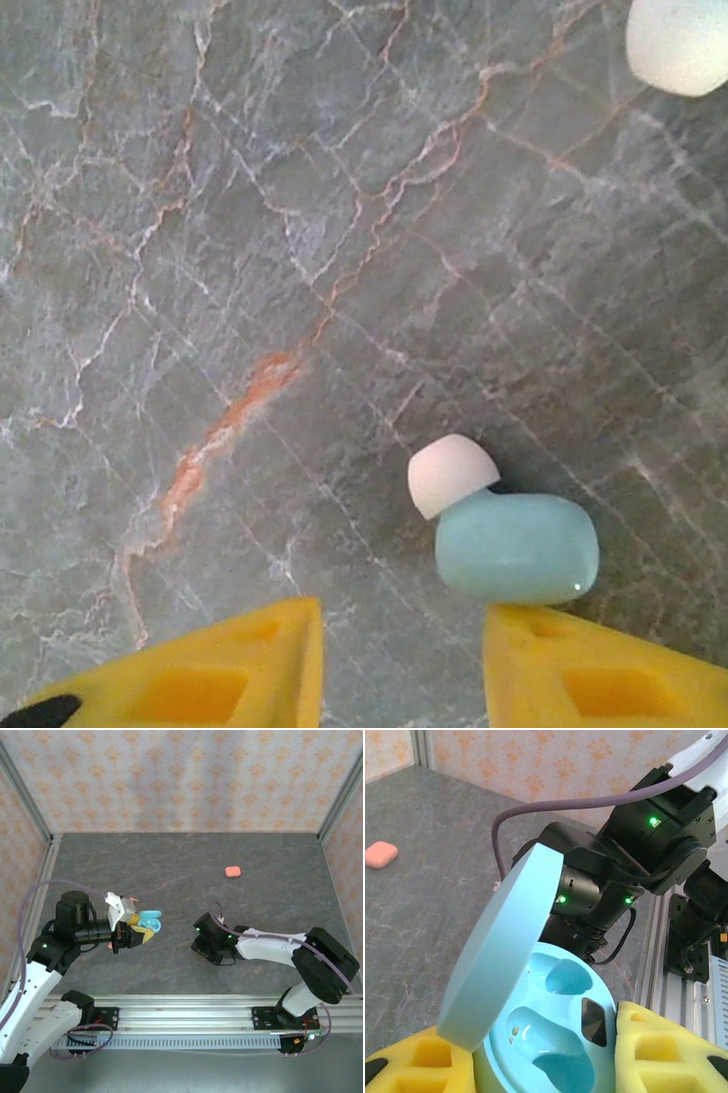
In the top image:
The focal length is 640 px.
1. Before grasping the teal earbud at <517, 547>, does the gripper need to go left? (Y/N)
N
